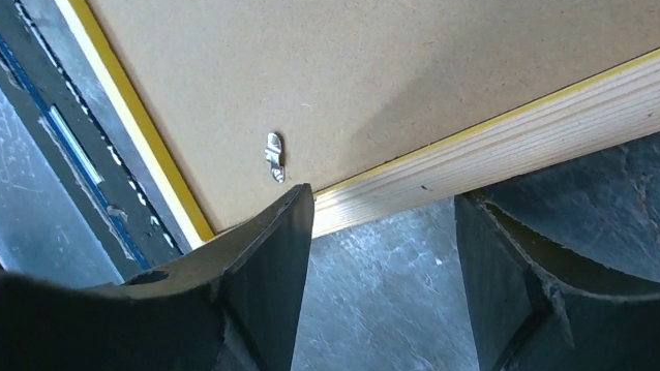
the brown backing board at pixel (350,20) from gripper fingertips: 58 mm
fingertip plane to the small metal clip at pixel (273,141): 36 mm
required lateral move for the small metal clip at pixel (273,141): Left
